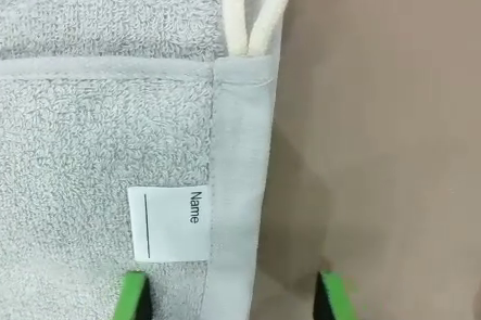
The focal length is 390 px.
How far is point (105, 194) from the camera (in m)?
0.130
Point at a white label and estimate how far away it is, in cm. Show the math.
Position in the image: (168, 224)
Endpoints: (132, 225), (210, 224)
Size in pixels = sqrt((210 - 132)**2 + (225 - 224)**2) = 78 px
Actual size ~ 2.7 cm
Distance from the camera = focal length * actual size / size in pixels = 390 * 2.7 / 78 = 13.5 cm
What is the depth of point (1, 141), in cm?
12.4
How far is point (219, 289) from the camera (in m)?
0.143
